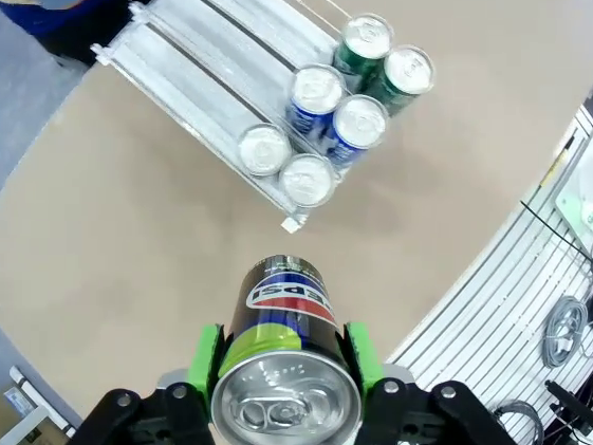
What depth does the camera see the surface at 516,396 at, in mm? Approx. 650 mm.
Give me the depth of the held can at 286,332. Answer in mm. Approx. 118 mm.
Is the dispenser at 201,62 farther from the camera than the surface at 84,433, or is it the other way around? The dispenser at 201,62.
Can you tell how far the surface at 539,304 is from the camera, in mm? Approx. 645 mm.
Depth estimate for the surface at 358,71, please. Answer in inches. Approx. 14.9 in.
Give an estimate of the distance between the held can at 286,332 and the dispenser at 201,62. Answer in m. Approx. 0.451 m.
